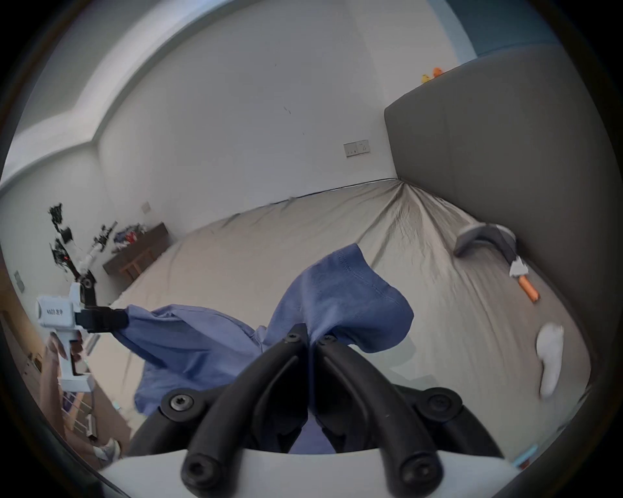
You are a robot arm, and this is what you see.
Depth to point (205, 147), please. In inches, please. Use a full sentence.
Looking through the camera, point (205, 147) is about 47.8 inches away.

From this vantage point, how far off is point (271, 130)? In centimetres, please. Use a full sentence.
The range from the camera to point (271, 130) is 114.4 centimetres.

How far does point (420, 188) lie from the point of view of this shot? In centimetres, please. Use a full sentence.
The range from the camera to point (420, 188) is 85.8 centimetres.

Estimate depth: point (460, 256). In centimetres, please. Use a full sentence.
Point (460, 256) sits 35.4 centimetres from the camera.

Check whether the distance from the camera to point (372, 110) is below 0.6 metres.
No

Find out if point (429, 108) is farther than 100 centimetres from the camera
No

